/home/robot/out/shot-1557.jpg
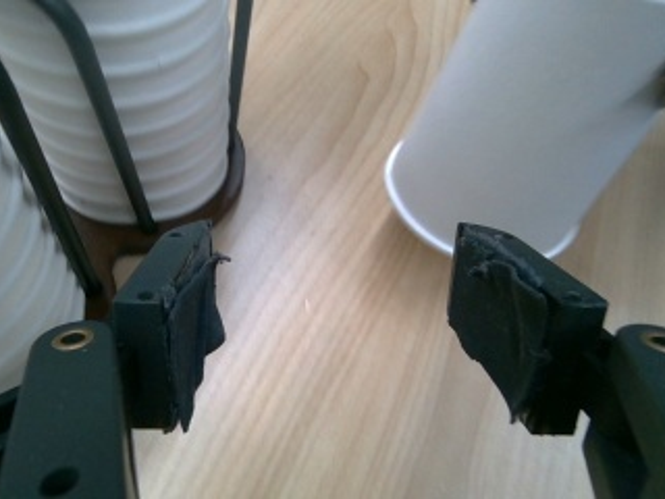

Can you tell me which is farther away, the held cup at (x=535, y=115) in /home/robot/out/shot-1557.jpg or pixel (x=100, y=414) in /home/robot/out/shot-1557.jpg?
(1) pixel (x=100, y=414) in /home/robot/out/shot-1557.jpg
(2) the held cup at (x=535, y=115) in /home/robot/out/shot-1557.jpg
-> (2) the held cup at (x=535, y=115) in /home/robot/out/shot-1557.jpg
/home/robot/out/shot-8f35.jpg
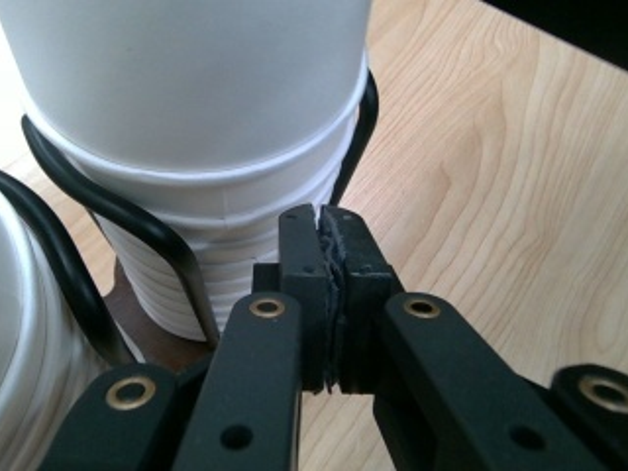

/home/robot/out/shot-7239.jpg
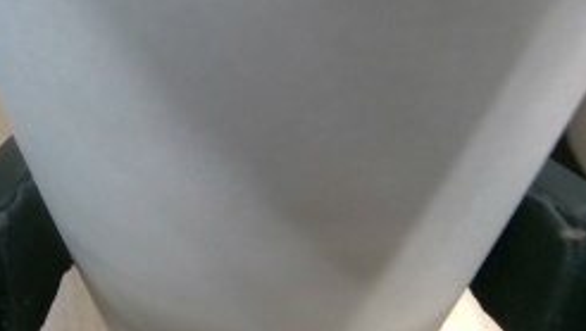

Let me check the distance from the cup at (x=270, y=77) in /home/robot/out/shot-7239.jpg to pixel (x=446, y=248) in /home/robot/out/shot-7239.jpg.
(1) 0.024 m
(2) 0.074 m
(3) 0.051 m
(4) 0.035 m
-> (4) 0.035 m
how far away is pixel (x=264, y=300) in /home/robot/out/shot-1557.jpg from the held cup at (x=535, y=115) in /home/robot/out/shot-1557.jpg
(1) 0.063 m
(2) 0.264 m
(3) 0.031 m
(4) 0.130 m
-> (4) 0.130 m
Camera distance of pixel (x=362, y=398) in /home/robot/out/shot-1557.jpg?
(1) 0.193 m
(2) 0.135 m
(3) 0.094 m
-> (1) 0.193 m
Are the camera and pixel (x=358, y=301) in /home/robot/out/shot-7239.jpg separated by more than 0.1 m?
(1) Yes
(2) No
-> (2) No
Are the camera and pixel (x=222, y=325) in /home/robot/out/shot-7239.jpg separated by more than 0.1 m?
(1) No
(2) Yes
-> (1) No
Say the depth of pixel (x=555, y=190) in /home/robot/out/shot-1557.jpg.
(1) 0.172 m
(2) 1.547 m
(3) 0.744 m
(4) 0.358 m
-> (1) 0.172 m
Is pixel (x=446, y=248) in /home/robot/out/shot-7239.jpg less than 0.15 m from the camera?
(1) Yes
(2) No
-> (1) Yes
